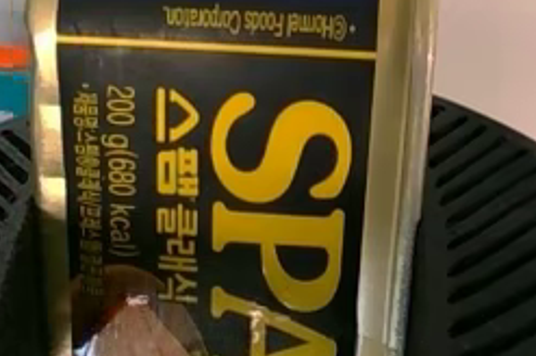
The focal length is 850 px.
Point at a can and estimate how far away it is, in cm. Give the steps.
Position in the image: (231, 94)
Endpoints: (41, 206), (413, 228)
Size in the image = √((413 - 41)² + (228 - 206)²) = 373 px
Physical size ≈ 4.6 cm
Depth = focal length × physical size / size in the image = 850 × 4.6 / 373 = 10.5 cm
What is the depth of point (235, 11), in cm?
9.6
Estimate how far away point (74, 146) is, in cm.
10.2
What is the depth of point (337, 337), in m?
0.105
